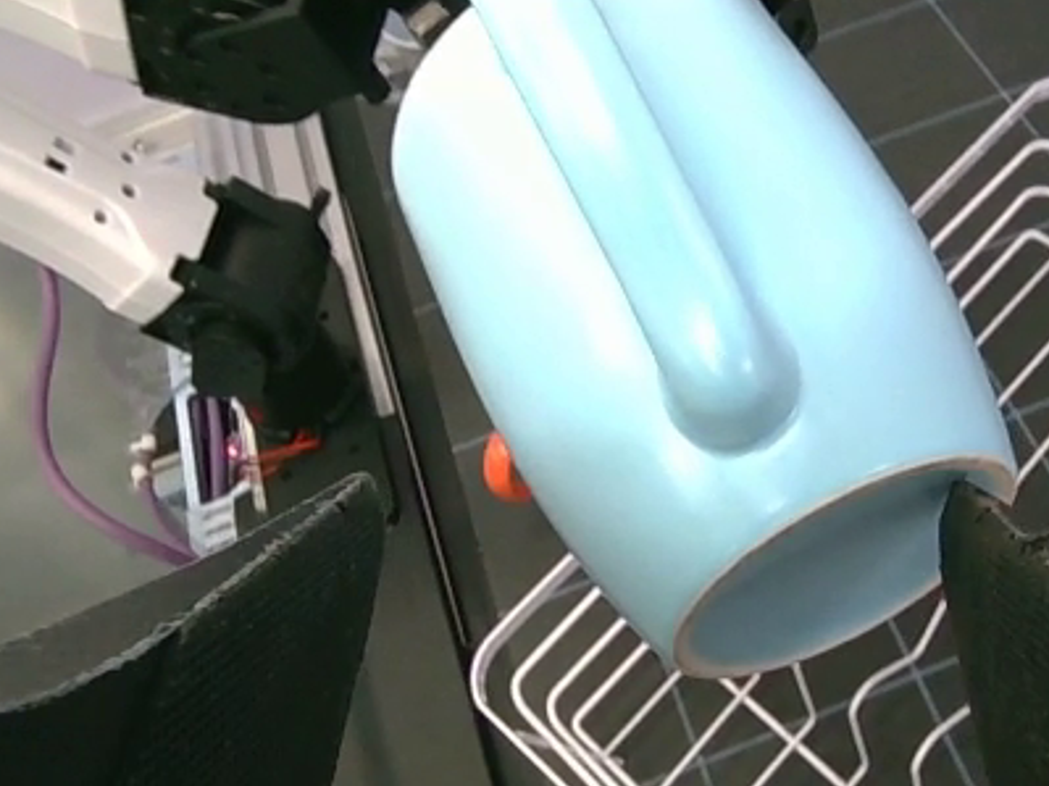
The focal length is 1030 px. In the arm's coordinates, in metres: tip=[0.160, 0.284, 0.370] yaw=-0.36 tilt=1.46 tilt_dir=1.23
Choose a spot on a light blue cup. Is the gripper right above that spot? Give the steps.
Light blue cup: pixel (711, 332)
Going straight down, the gripper lands at: (657, 509)
Error right in the picture ≈ 0.012 m
Error up in the picture ≈ 0.006 m
Picture right, in the arm's axes = (cos(yaw), sin(yaw)) = (cos(-0.36), sin(-0.36)) = (0.936, -0.352)
Picture up, in the arm's axes = (-sin(yaw), cos(yaw)) = (0.352, 0.936)
Move = error right · picture right + error up · picture up = 0.012 · (0.936, -0.352) + 0.006 · (0.352, 0.936) = (0.013, 0.001) m
Target = tip + move = (0.160, 0.284) + (0.013, 0.001) = (0.173, 0.285) m
Length of the move = √(0.013² + 0.001²) = 0.013 m
Lined up (within 0.02 m)? 0.013 < 0.02, so yes
